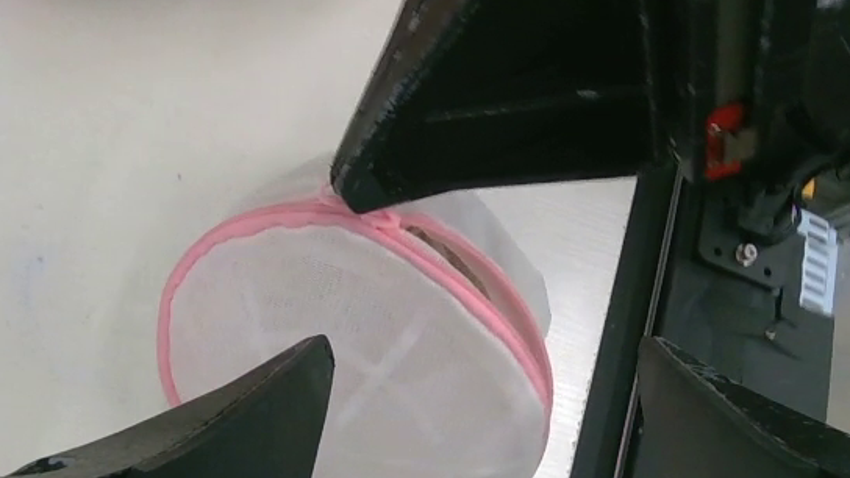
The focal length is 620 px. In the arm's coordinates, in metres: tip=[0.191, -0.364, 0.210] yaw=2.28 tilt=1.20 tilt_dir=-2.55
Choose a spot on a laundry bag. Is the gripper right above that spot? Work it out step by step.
Laundry bag: pixel (428, 302)
Where the gripper would land: (440, 377)
Offset right in the image ≈ -0.009 m
Offset up in the image ≈ 0.019 m
Image right, in the arm's axes = (cos(yaw), sin(yaw)) = (cos(2.28), sin(2.28)) = (-0.651, 0.759)
Image up, in the arm's axes = (-sin(yaw), cos(yaw)) = (-0.759, -0.651)
Move = offset right × image right + offset up × image up = -0.009 × (-0.651, 0.759) + 0.019 × (-0.759, -0.651) = (-0.009, -0.019) m
Goal = tip + move = (0.191, -0.364) + (-0.009, -0.019) = (0.182, -0.383) m
Length of the move = √((-0.009)² + (-0.019)²) = 0.021 m
Lined up (within 0.02 m)? 0.021 ≥ 0.02, so no
